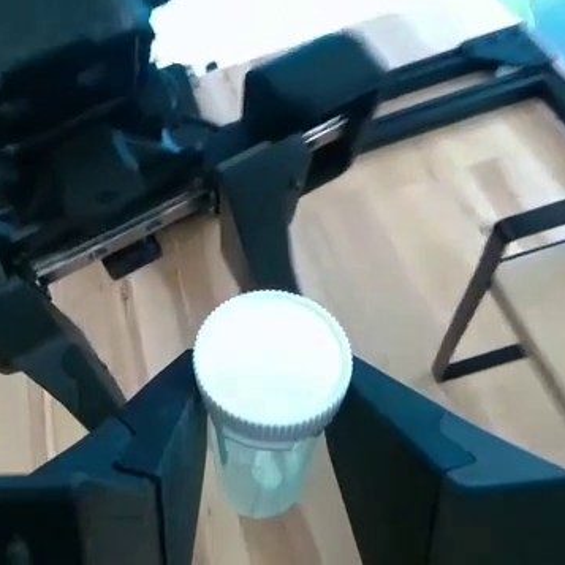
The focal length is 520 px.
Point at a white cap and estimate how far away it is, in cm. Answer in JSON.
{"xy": [273, 356], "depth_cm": 8.6}
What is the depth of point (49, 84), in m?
0.114
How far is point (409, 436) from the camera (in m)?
0.067
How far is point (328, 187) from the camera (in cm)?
47.3
